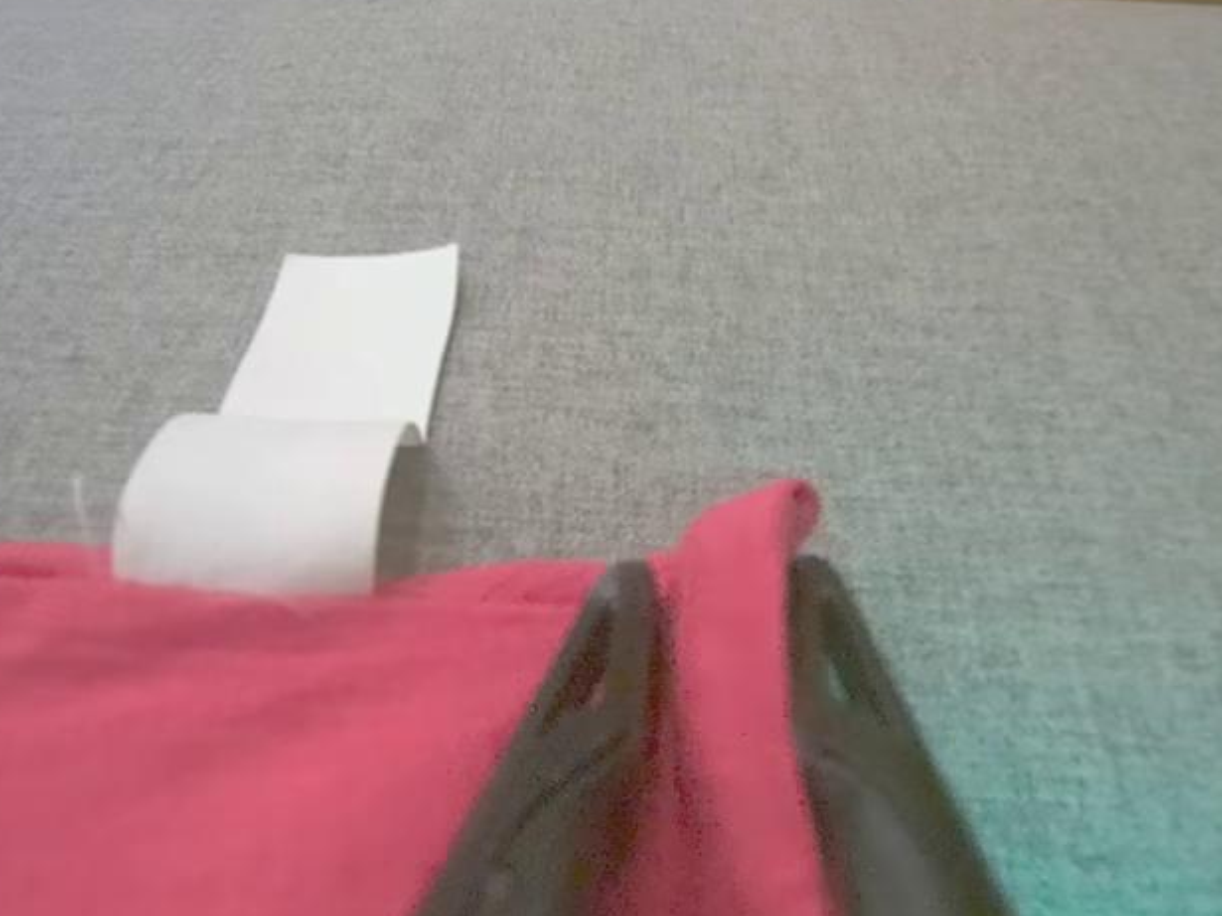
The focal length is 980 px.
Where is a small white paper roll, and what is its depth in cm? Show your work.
Pixel: (255, 493)
Edge pixels: (119, 500), (379, 510)
Size in pixels = √((379 − 119)² + (510 − 500)²) = 260 px
Actual size ≈ 2.8 cm
Depth = focal length × actual size / size in pixels = 980 × 2.8 / 260 = 10.6 cm
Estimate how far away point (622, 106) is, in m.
0.170
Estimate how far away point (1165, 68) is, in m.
0.191
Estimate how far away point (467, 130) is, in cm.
16.3
